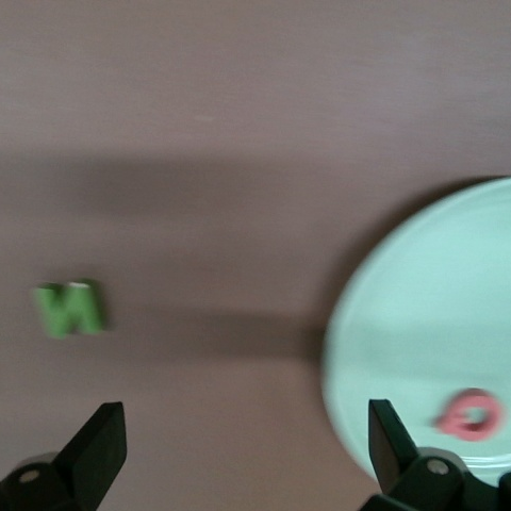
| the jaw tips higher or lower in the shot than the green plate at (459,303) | lower |
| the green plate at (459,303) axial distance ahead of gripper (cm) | 6.4 |
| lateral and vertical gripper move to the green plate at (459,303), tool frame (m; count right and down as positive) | (0.113, -0.027) |
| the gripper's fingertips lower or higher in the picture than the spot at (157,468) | higher |
